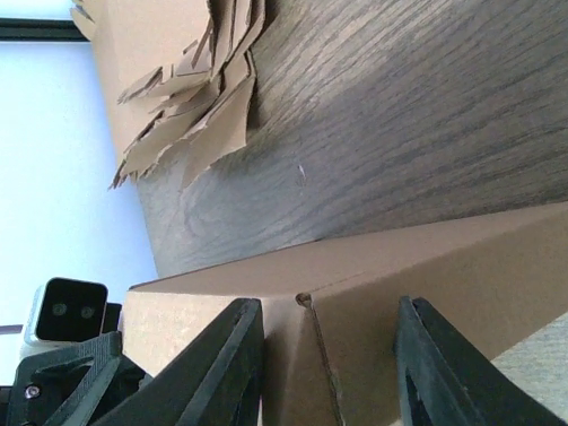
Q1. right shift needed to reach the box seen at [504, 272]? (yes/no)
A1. Yes.

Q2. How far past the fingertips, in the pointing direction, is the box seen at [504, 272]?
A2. Roughly 2.7 centimetres ahead of the tips.

